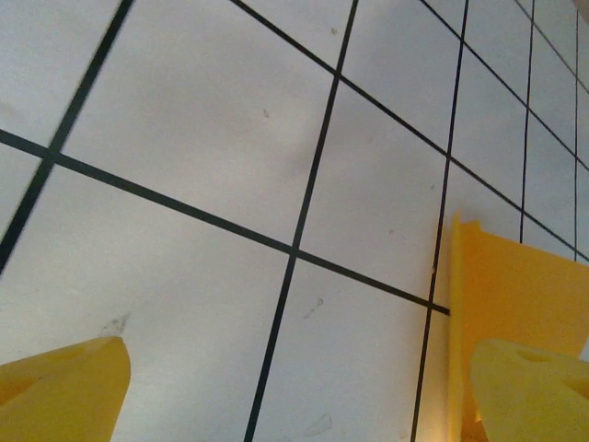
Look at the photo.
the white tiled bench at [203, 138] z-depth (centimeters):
14.9
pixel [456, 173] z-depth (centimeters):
24.6
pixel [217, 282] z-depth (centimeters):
14.5
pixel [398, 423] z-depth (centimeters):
18.8
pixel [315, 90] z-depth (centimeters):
18.5
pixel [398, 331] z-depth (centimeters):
19.7
